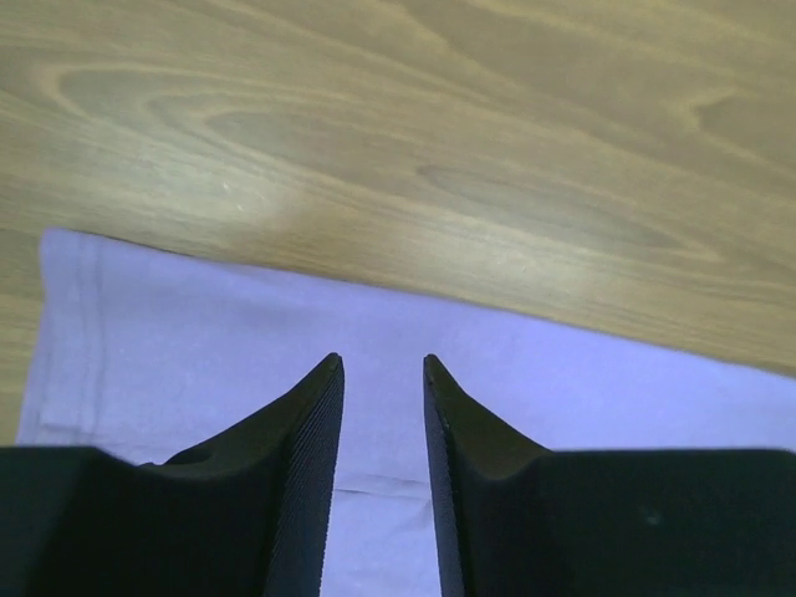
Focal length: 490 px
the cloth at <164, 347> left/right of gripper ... Left.
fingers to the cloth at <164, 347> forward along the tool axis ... 4.4 cm.
